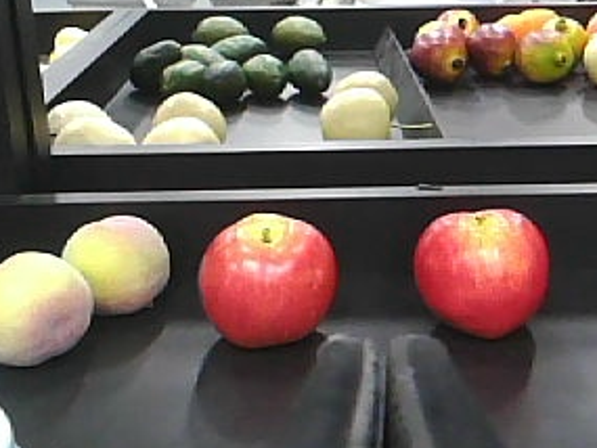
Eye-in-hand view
Am I right that the surface at column 518, row 53 is closer to the camera than the surface at column 80, row 189, or not? (Y/N)
Answer: N.
Depth estimate for the surface at column 271, row 128, please. Report lengths in m. Number only.
Answer: 1.24
What's the camera-distance offset of the surface at column 516, row 40 beyond the surface at column 457, row 199, in m? Number only.
Answer: 0.59
How far away does the surface at column 524, row 317 sit from the point where this was shot, in m? Number only.
Answer: 0.74
